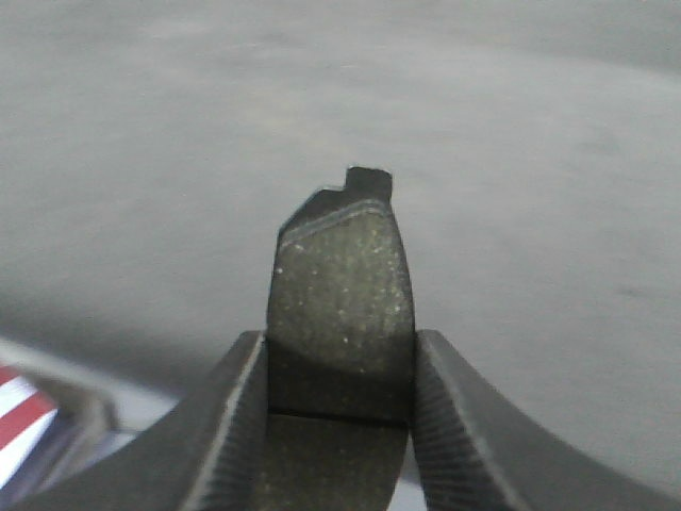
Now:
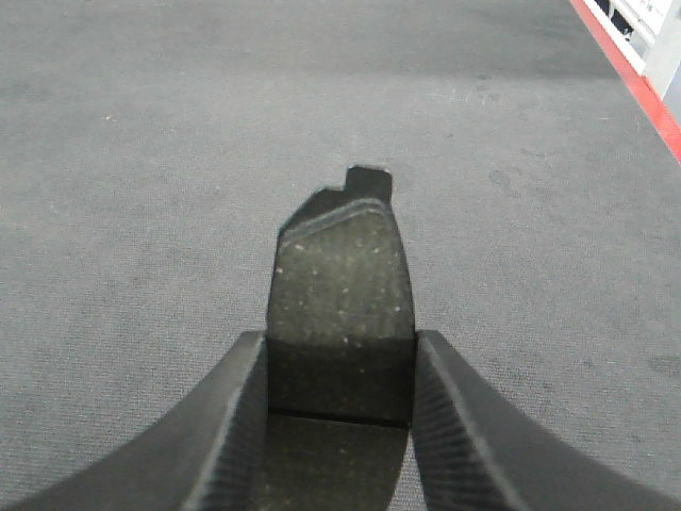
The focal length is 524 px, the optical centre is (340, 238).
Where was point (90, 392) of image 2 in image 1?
hidden
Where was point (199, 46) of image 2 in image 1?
[421, 19]
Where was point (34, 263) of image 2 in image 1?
[308, 164]
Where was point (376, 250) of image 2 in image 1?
moved
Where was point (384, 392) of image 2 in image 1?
moved
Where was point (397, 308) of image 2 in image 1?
moved
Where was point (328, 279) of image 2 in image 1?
moved
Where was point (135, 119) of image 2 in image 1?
[373, 71]
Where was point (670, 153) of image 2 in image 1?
out of view
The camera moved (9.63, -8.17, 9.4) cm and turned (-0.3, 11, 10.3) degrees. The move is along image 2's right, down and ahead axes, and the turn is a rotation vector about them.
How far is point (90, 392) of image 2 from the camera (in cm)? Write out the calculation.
In image 1: hidden, so can't triangulate
Estimated depth ≈ 34.1 cm
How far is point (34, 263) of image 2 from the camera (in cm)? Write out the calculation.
In image 1: (308, 164)
Lens distortion: small
Without the rotation = (308, 164) rotated by (0.3, -11, -10.3) degrees = (191, 175)
Shift in x = 191 − 34 = 157 px
Pixels from centre = 191 − 340 = -149 px
Depth = (focal length × move right − pixels from centre × move ahead) / shift = (524 × 9.63 − (-149) × 9.4) / 157 = (5046.12 − (-1400.6)) / 157 = 6446.72 / 157 = 41.1 cm
